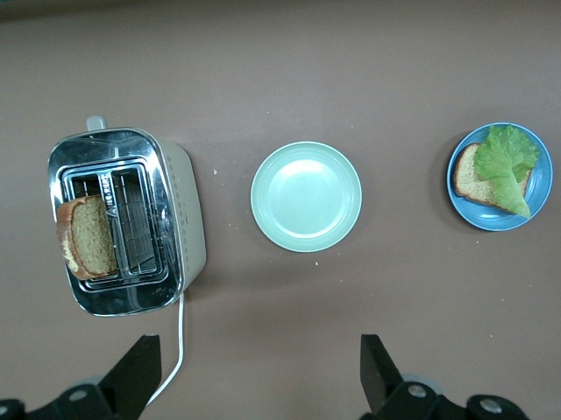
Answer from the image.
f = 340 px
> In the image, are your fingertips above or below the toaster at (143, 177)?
The fingertips appear below the toaster at (143, 177) in the image.
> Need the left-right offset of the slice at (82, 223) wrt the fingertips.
From here, 238mm left.
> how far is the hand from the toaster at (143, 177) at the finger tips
338mm away.
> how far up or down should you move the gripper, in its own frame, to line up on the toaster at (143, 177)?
Move 85mm up.
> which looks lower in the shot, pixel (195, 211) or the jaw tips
In the shot, the jaw tips appear lower than pixel (195, 211).
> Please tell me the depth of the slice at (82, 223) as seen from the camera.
Roughly 417mm from the viewpoint.
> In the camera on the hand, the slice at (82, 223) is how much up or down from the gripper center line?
Target offset 28mm up.
